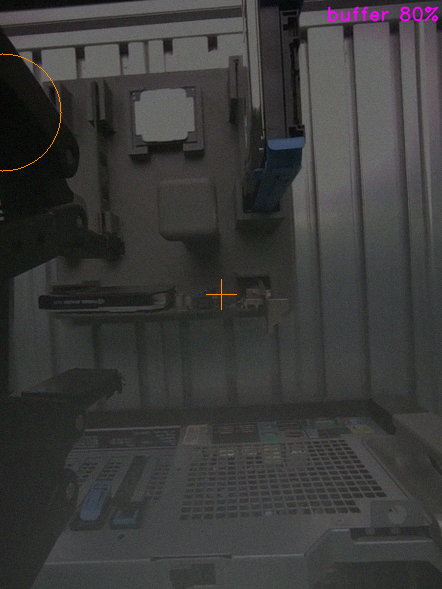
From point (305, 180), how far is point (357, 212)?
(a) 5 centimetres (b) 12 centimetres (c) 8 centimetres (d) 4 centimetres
a
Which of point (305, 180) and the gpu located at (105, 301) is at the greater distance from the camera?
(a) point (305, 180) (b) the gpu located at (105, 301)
a
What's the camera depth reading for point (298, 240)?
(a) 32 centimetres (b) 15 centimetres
a
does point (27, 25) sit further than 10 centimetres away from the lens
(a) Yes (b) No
a
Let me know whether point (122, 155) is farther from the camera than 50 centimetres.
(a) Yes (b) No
b
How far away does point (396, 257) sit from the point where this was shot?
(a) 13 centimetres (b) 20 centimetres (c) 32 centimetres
c
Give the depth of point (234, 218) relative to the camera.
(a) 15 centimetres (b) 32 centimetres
b
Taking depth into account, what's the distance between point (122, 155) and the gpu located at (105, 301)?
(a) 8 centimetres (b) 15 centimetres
b
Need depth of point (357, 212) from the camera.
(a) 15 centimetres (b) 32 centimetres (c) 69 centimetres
b
